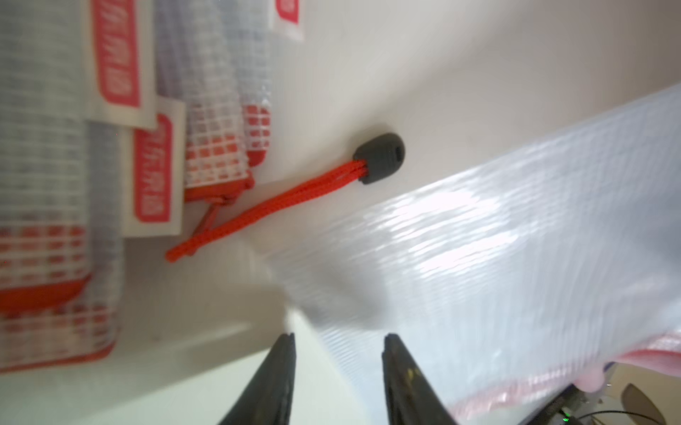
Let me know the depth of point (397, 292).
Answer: That's 4.7 inches.
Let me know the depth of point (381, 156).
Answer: That's 3.3 inches.
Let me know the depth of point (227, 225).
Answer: That's 2.9 inches.
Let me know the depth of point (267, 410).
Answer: That's 2.5 inches.
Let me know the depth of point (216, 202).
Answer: That's 2.6 inches.
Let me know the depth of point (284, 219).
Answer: That's 3.3 inches.
